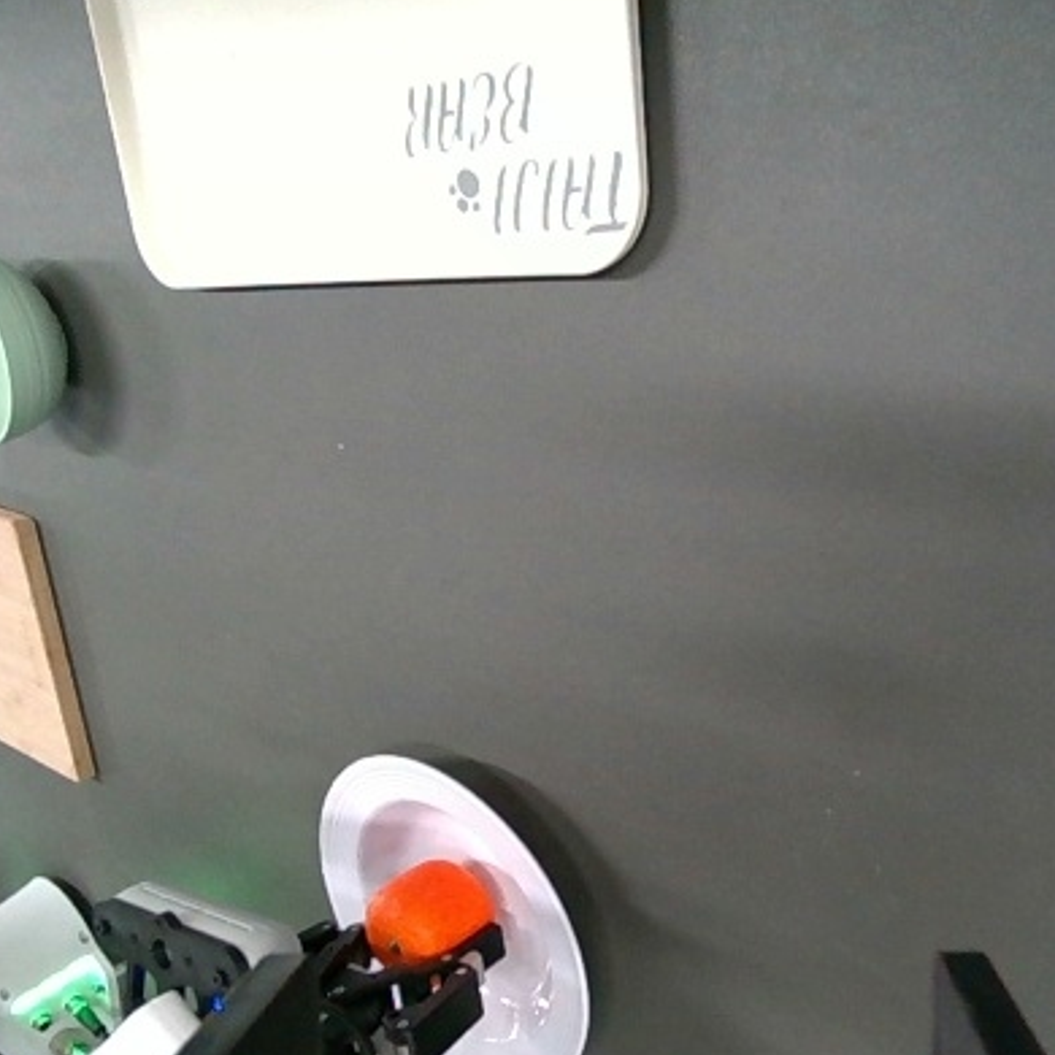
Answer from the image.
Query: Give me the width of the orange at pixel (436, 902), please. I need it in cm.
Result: Maybe 6.7 cm.
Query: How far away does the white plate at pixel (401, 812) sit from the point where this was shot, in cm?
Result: Approximately 62.8 cm.
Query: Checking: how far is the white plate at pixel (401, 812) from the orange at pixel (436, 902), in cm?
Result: Estimated: 6.5 cm.
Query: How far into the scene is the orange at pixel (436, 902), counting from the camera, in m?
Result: The camera is 0.590 m from the orange at pixel (436, 902).
